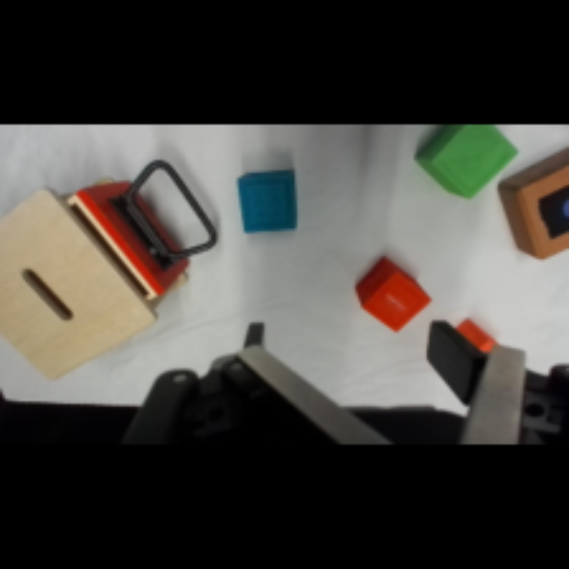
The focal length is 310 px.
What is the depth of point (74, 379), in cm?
47.6
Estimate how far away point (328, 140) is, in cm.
32.8
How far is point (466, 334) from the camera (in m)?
0.388
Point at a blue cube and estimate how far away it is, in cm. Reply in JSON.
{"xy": [267, 201], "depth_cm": 31.1}
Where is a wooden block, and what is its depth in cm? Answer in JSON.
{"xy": [539, 204], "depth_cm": 30.6}
